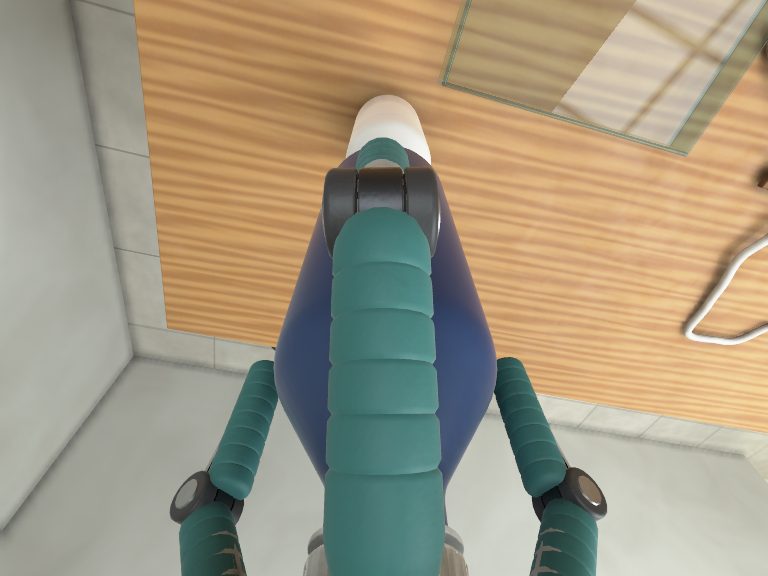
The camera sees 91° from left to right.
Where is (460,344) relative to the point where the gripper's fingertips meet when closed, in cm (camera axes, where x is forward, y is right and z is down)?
(-2.7, 2.1, 0.5)

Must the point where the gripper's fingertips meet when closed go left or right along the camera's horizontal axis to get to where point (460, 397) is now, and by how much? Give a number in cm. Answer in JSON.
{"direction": "right", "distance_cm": 2.0}

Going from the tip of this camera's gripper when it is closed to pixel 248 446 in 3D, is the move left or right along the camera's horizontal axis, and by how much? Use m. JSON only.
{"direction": "left", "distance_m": 0.043}

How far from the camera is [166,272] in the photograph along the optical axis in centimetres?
49.2

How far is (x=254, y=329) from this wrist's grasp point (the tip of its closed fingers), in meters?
0.461

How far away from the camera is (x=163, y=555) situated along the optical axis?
3.526 feet

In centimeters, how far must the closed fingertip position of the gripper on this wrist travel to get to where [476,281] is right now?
39.0

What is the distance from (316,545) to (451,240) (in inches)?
4.31

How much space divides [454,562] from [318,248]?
0.105 m

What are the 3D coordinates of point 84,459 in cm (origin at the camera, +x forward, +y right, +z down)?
(122.1, -97.4, 55.8)

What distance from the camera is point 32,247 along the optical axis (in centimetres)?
93.8

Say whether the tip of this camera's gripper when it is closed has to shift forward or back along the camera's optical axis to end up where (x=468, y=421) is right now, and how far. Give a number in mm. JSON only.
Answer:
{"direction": "back", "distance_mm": 28}

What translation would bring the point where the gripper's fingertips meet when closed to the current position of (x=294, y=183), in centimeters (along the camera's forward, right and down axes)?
(29.2, -10.2, -12.9)

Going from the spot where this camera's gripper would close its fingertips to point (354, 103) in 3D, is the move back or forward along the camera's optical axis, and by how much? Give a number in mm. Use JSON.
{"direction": "forward", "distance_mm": 245}

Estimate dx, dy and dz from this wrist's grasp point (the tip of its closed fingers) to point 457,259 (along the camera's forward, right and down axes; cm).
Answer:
(0.7, 2.7, -2.2)

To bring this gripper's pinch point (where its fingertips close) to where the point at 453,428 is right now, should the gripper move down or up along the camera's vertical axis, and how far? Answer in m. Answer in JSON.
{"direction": "down", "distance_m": 0.026}

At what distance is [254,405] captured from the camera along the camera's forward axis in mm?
129

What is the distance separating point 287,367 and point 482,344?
58 mm

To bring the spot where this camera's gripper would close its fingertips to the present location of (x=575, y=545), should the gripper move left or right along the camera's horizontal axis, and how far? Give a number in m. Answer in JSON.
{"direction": "right", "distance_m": 0.046}

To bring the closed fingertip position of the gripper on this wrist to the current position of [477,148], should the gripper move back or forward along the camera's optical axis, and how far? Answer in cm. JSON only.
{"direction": "forward", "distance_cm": 27.0}
